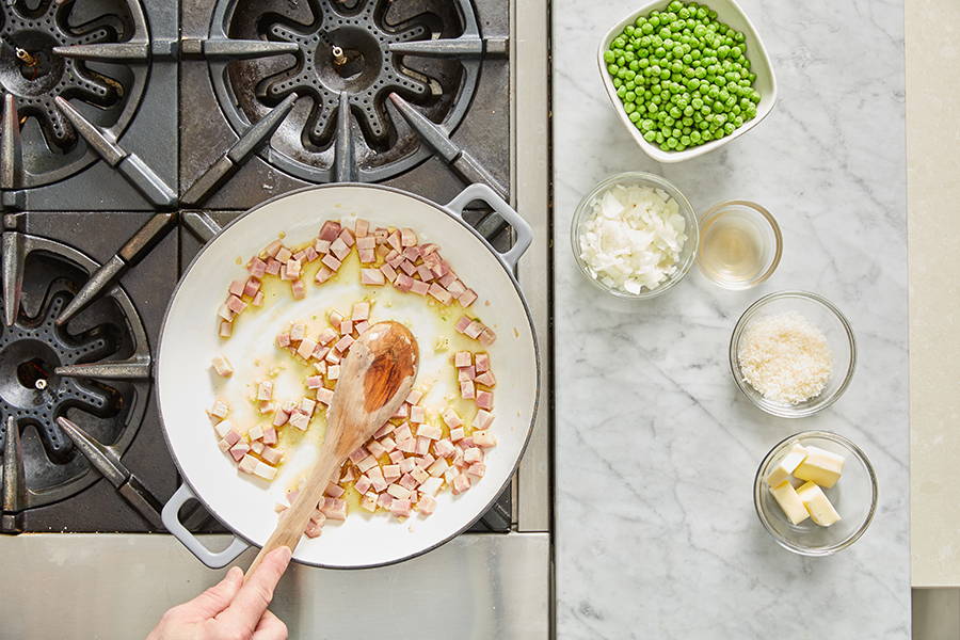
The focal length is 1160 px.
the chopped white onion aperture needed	86 mm
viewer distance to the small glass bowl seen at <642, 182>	926 mm
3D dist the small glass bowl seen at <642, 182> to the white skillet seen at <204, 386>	391 mm
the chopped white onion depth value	900 mm
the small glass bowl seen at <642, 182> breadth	101 mm
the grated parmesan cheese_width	78 mm
